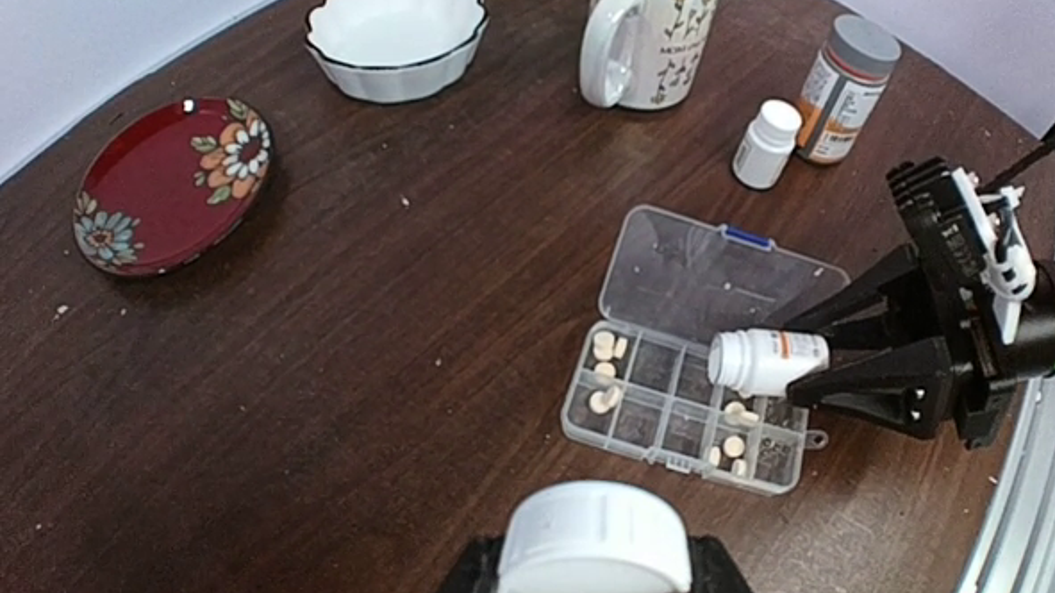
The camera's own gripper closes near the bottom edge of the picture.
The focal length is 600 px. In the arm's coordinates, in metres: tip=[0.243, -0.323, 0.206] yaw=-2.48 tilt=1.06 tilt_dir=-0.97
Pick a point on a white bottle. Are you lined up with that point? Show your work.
White bottle: at (772, 134)
Going straight down, the gripper lands at: (594, 567)
Error right in the image ≈ 0.131 m
Error up in the image ≈ 0.273 m
Image right, in the arm's axes = (cos(yaw), sin(yaw)) = (cos(-2.48), sin(-2.48)) = (-0.789, -0.614)
Image up, in the arm's axes = (-sin(yaw), cos(yaw)) = (0.614, -0.789)
Move = error right · image right + error up · image up = 0.131 · (-0.789, -0.614) + 0.273 · (0.614, -0.789) = (0.064, -0.296) m
New position = tip + move = (0.243, -0.323) + (0.064, -0.296) = (0.307, -0.619) m
Length of the move = √(0.064² + (-0.296)²) = 0.303 m
Lined up (within 0.02 m)? 0.303 ≥ 0.02, so no
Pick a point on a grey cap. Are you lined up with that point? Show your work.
Grey cap: at (863, 45)
Going straight down, the gripper lands at: (594, 567)
Error right in the image ≈ 0.187 m
Error up in the image ≈ 0.310 m
Image right, in the arm's axes = (cos(yaw), sin(yaw)) = (cos(-2.48), sin(-2.48)) = (-0.789, -0.614)
Image up, in the arm's axes = (-sin(yaw), cos(yaw)) = (0.614, -0.789)
Move = error right · image right + error up · image up = 0.187 · (-0.789, -0.614) + 0.310 · (0.614, -0.789) = (0.043, -0.359) m
New position = tip + move = (0.243, -0.323) + (0.043, -0.359) = (0.286, -0.682) m
Length of the move = √(0.043² + (-0.359)²) = 0.362 m
Lined up (within 0.02 m)? 0.362 ≥ 0.02, so no
